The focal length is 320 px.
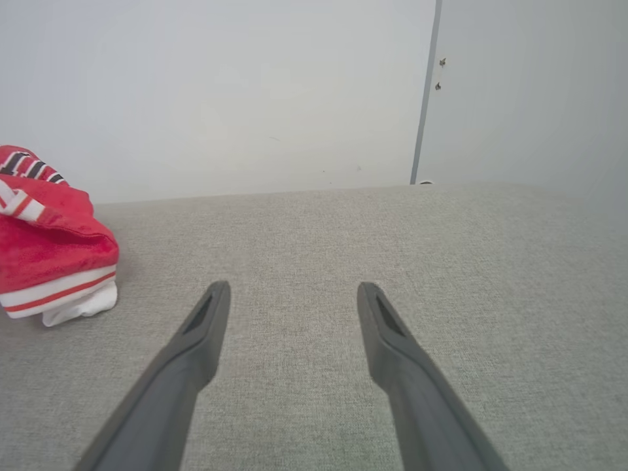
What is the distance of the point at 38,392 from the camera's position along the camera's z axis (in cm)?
17.7

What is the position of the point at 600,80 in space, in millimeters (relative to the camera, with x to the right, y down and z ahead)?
(513, -278, 596)

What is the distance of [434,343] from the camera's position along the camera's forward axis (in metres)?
0.21

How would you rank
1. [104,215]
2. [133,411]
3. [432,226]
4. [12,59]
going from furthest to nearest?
[12,59], [104,215], [432,226], [133,411]

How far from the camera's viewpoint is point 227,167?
1.897 feet

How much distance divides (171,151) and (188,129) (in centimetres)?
5.2

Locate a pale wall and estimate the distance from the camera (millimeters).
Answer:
(199, 79), 497 millimeters

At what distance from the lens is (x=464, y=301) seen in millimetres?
237

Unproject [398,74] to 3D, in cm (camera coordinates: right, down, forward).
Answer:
(13.3, -25.6, 52.5)

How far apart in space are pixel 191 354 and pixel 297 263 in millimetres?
193

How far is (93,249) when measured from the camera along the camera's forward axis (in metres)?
0.21

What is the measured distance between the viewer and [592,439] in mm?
162

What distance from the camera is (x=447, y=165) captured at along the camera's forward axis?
670 millimetres

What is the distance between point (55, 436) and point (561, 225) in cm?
43.4

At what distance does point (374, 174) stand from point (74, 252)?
1.658ft

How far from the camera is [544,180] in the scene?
0.70m

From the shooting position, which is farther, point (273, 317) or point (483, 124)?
point (483, 124)

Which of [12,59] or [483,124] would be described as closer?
[12,59]
